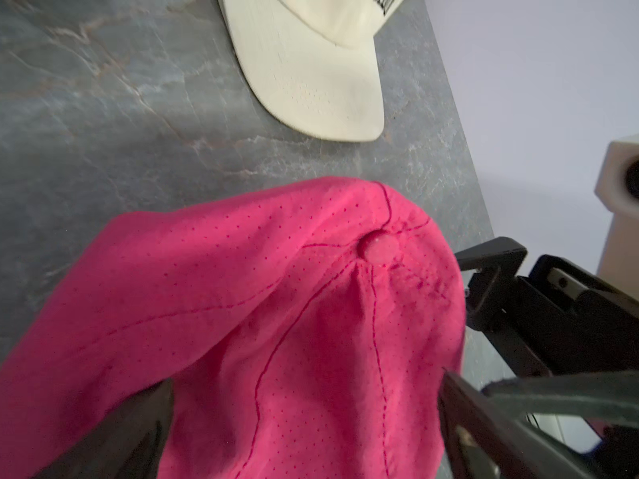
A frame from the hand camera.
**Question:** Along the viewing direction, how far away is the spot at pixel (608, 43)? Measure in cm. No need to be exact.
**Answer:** The spot at pixel (608, 43) appears at a camera distance of 44 centimetres.

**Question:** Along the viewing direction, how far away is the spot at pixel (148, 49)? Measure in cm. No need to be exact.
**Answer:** The spot at pixel (148, 49) appears at a camera distance of 14 centimetres.

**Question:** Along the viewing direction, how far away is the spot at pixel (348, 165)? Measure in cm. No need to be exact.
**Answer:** The spot at pixel (348, 165) appears at a camera distance of 25 centimetres.

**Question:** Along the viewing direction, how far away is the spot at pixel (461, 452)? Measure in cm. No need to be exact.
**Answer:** The spot at pixel (461, 452) appears at a camera distance of 9 centimetres.

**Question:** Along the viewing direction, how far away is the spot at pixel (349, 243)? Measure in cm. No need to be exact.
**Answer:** The spot at pixel (349, 243) appears at a camera distance of 11 centimetres.

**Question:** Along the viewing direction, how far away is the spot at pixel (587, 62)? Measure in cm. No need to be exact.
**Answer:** The spot at pixel (587, 62) appears at a camera distance of 45 centimetres.

